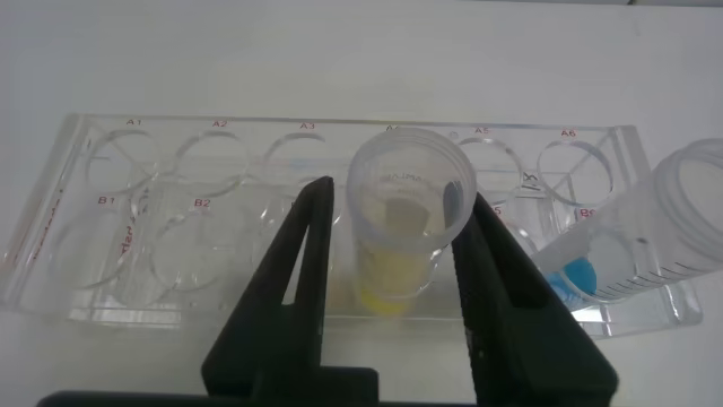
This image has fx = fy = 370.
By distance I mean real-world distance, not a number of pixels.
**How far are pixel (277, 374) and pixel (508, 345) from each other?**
0.043 meters.

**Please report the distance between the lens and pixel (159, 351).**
0.185 meters.

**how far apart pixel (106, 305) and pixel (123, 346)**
0.025 meters.

